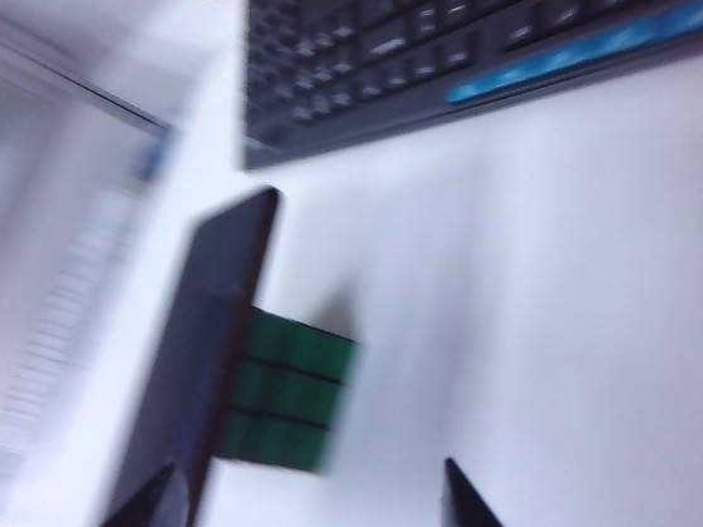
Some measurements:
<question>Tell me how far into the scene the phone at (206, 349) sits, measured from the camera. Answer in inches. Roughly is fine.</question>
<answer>9 inches</answer>
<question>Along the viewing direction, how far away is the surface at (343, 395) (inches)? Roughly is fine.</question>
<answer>10 inches</answer>
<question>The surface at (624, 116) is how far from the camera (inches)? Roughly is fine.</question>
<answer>8 inches</answer>
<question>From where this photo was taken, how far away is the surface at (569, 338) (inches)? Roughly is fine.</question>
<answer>7 inches</answer>
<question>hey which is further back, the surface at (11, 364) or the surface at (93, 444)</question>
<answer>the surface at (11, 364)</answer>
